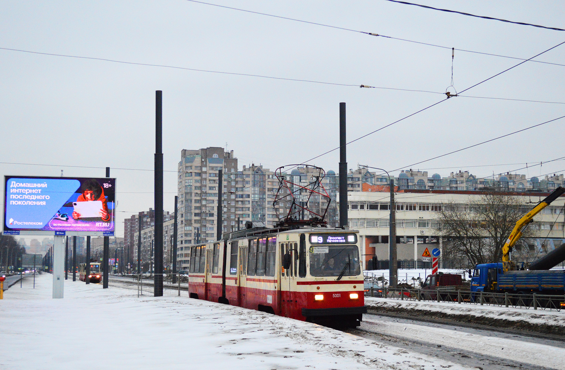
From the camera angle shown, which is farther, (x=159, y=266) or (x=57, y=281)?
(x=57, y=281)

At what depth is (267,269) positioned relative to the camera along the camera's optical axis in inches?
720

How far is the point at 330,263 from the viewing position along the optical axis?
1633 cm

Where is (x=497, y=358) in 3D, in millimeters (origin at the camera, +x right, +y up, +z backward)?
(4157, -3370, -11180)

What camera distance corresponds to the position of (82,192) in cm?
3077

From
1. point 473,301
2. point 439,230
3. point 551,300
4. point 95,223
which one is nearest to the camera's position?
point 551,300

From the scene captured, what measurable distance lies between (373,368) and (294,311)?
8.07 metres

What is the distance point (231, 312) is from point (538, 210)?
60.8ft

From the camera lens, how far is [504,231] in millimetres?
48781

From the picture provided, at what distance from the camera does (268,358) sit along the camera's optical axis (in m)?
9.20

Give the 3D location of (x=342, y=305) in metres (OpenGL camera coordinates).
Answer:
(1.66, -3.35, -16.03)

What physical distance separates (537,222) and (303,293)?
166 feet

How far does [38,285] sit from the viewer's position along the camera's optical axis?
216 feet

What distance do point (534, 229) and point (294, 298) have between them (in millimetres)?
52213

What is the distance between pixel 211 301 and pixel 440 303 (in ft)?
32.8

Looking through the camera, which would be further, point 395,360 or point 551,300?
point 551,300

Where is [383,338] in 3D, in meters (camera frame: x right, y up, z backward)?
(2.46, -3.73, -14.03)

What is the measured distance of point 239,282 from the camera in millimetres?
21406

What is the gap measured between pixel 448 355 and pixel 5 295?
3641 cm

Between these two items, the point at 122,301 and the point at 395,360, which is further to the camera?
the point at 122,301

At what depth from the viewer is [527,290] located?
25859mm

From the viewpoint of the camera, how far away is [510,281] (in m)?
27.0

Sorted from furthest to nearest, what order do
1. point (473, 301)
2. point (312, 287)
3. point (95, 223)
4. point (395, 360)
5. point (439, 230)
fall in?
point (439, 230), point (95, 223), point (473, 301), point (312, 287), point (395, 360)
